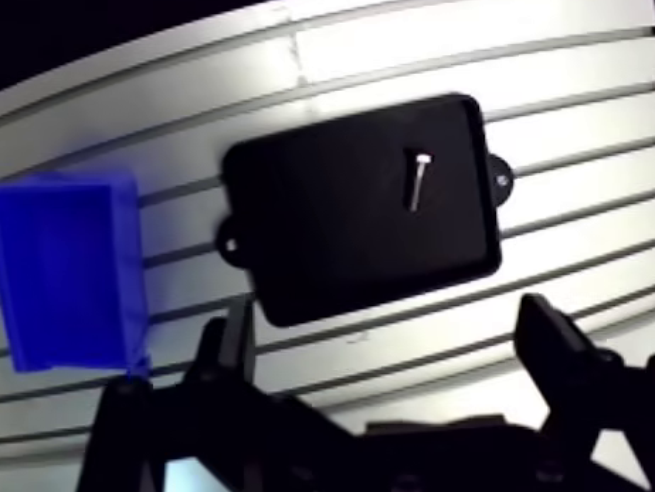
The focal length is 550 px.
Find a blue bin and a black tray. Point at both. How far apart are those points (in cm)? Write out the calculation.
Blue bin: pixel (61, 219), depth: about 42.2 cm
Black tray: pixel (339, 254), depth: about 43.1 cm
Offset across the image: about 23.0 cm
Depth offset = 43.1 - 42.2 = 0.9 cm
Total distance = sqrt(offset across the image^2 + depth offset^2) = sqrt(23.0^2 + 0.9^2) = 23.0 cm
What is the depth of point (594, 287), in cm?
45.4
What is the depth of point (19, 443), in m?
0.50
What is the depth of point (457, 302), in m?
0.46
